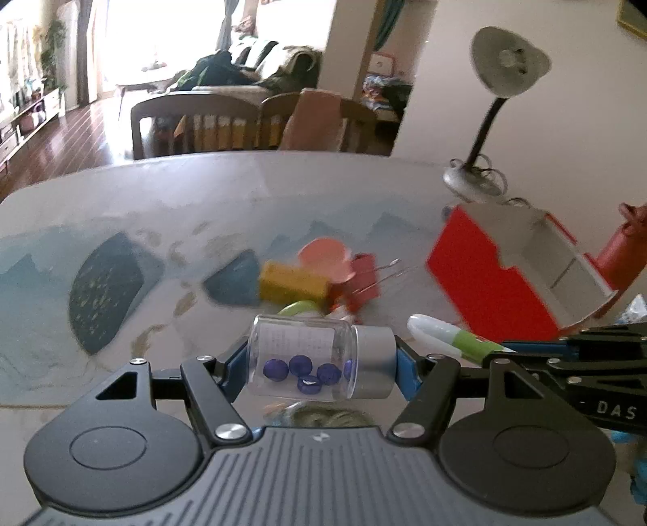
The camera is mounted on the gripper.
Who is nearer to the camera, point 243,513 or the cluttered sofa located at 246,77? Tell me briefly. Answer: Closer: point 243,513
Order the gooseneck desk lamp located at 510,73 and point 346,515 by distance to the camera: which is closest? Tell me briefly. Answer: point 346,515
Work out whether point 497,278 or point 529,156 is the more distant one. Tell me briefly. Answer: Looks like point 529,156.
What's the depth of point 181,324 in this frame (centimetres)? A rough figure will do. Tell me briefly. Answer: Somewhere near 29 centimetres.
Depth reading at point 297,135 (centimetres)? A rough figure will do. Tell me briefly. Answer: I'd say 102 centimetres.
